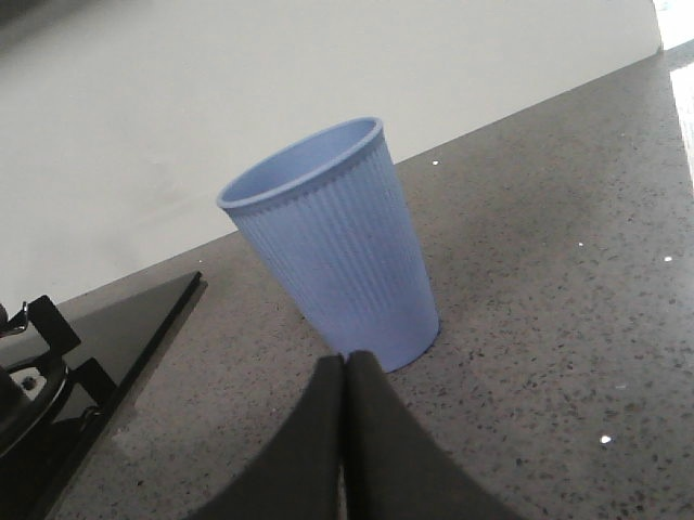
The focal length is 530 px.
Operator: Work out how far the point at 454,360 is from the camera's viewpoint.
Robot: 0.244 m.
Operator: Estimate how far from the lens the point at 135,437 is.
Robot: 0.308 m.
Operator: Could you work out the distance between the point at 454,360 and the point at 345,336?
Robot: 0.051 m.
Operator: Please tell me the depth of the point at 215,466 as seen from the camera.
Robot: 0.252 m.
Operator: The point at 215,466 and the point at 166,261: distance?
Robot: 0.397 m.
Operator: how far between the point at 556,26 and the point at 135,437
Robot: 0.485 m.
